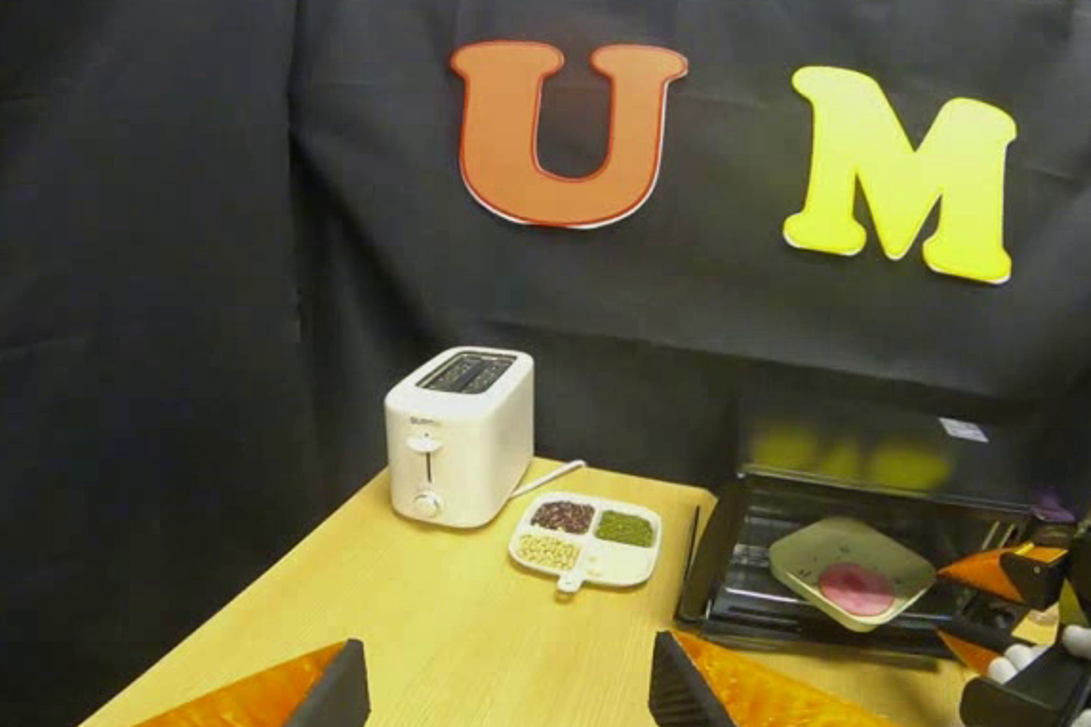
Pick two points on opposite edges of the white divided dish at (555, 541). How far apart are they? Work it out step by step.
Physical size ≈ 14.7 cm
Edge pixels: (513, 532), (657, 559)
Size in the image = sqrt((657 - 513)^2 + (559 - 532)^2) = 147 px
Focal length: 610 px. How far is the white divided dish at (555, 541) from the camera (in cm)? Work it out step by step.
Distance from the camera = focal length * physical size / size in the image = 610 * 14.7 / 147 = 61.0 cm
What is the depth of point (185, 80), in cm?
55.7
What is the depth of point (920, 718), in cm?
35.5
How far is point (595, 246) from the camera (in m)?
0.77
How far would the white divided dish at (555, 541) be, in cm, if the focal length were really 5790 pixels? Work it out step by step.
Distance from the camera = focal length * physical size / size in the image = 5790 * 14.7 / 147 = 579.0 cm
